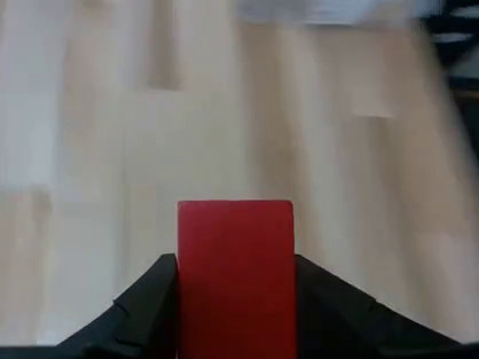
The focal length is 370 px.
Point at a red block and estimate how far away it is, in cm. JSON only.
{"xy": [236, 357], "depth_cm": 9.1}
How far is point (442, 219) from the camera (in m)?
0.278
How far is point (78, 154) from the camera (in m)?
0.249
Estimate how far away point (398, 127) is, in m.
0.305
